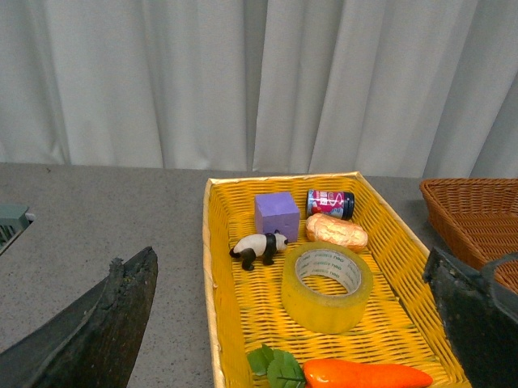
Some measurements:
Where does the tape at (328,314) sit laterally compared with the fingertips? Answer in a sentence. The arm's lateral step to align the jaws with the tape at (328,314) is 70 mm right.
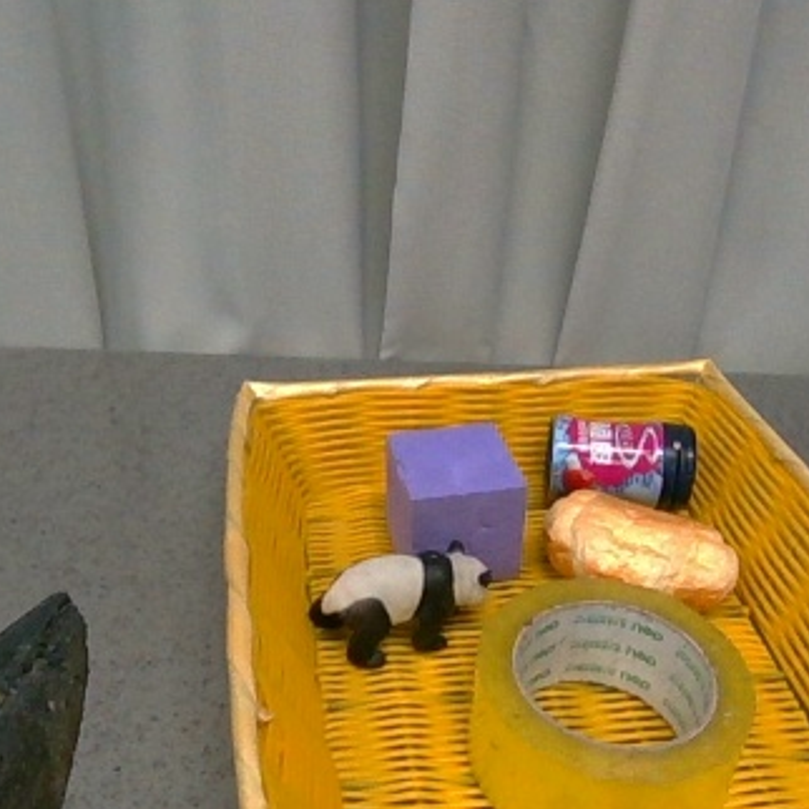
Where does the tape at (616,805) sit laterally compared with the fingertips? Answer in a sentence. The arm's lateral step to align the jaws with the tape at (616,805) is 70 mm right.
